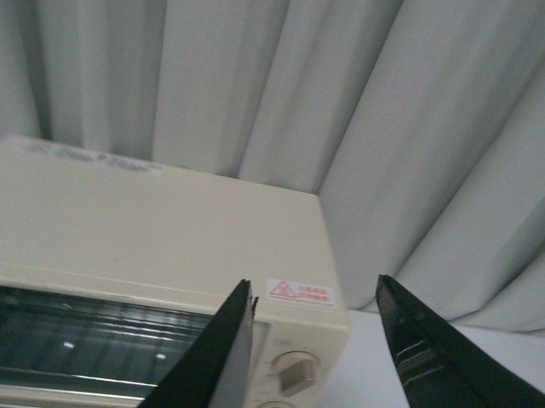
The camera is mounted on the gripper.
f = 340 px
How far back from the lens is the beige knob at (294, 371), in cm? No need to be exact. Reply in plain English.

Its depth is about 26 cm.

Who's farther from the camera here, the surface at (314, 182) or the surface at (54, 380)? Reply in plain English.

That's the surface at (314, 182).

Please determine how far apart the surface at (58, 93) and the beige knob at (294, 371) are. Answer in cm. No need to be exact. Reply in plain English.

Somewhere around 36 cm.

From where the camera sits, does the surface at (2, 101) lie nearer than the surface at (505, 255)? Answer yes or no.

yes

